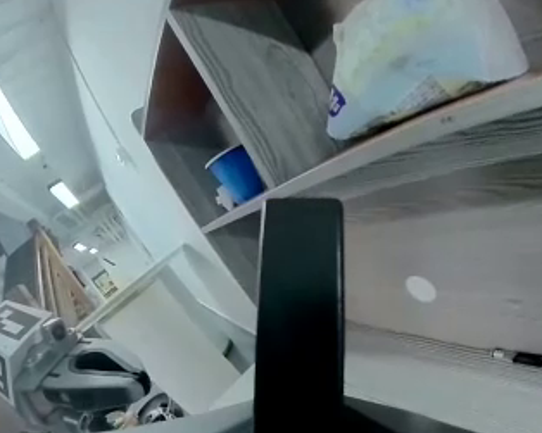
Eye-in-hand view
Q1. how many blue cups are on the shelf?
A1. There is one blue cup.

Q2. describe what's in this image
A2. A tilted wrist-camera view of a wood-grain shelf unit holding a few items, with a black gripper part in front and a white room with ceiling lights off to the left.

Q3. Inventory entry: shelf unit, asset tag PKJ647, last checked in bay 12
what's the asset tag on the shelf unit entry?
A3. The asset tag is PKJ647.

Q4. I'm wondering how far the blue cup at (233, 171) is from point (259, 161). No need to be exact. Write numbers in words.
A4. one hundred fifty-eight millimetres

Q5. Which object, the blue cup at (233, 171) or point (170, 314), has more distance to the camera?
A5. point (170, 314)

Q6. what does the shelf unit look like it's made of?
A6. grey wood or wood-look board

